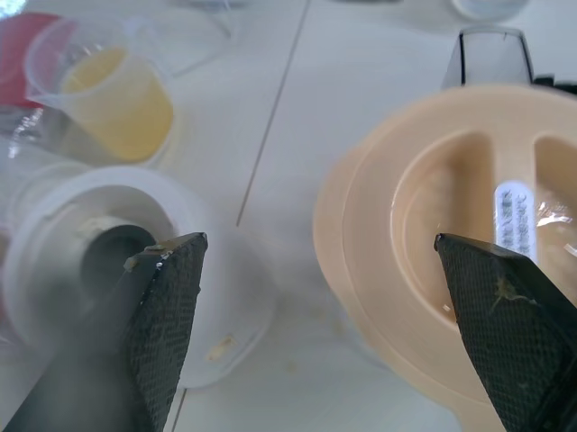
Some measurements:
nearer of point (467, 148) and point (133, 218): Point (467, 148).
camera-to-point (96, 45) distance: 31 cm.
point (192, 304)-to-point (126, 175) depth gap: 10 cm.
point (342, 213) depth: 13 cm.
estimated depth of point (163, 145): 38 cm.
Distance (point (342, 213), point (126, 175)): 13 cm.
